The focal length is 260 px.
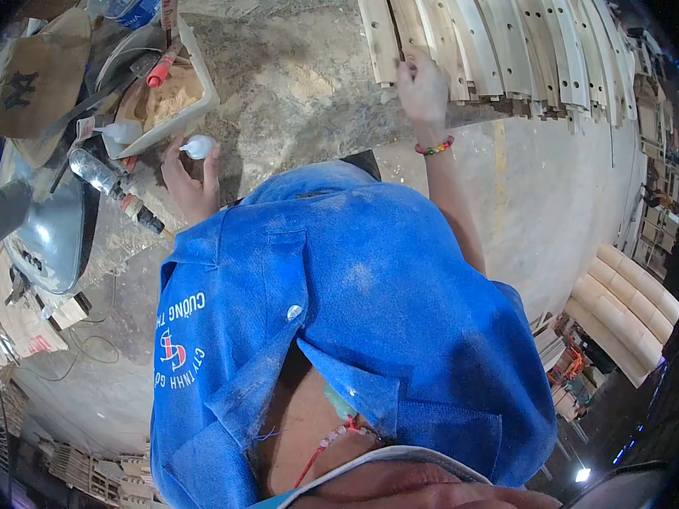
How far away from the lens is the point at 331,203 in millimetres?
188

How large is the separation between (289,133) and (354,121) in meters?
0.101

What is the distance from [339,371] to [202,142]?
1.014 ft

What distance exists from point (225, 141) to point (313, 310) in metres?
0.310

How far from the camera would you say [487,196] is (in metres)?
1.611

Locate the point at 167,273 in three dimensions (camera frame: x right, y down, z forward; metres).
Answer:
(-0.144, 0.015, 0.184)

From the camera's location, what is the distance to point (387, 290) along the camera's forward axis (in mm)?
157

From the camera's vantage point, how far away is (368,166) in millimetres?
506

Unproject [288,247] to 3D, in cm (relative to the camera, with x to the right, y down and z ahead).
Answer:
(-3.4, -0.5, 17.2)

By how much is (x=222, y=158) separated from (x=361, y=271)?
0.305 metres

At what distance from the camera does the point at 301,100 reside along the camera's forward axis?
0.336m

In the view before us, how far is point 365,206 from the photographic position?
18.0 centimetres

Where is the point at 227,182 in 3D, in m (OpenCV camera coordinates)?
(-0.168, -0.110, 0.360)

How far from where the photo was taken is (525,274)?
6.816 ft

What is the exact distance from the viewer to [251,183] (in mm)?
367

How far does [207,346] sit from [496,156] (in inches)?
75.85

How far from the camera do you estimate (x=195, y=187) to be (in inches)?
11.94
